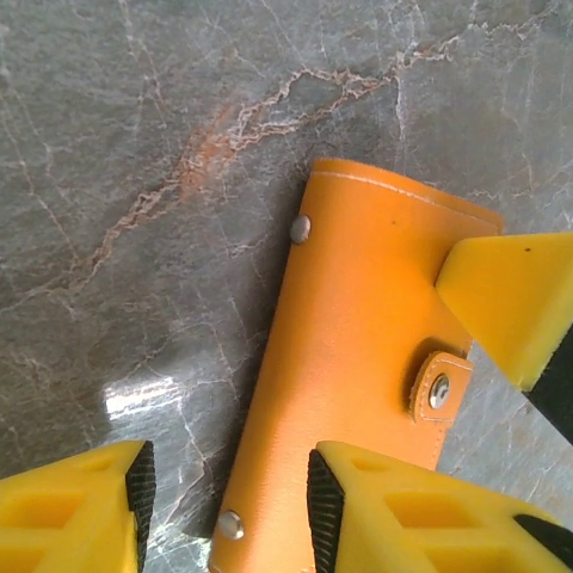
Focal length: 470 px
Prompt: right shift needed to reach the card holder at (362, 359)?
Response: Yes.

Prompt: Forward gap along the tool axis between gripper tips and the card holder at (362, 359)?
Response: About 26 millimeters along the axis.

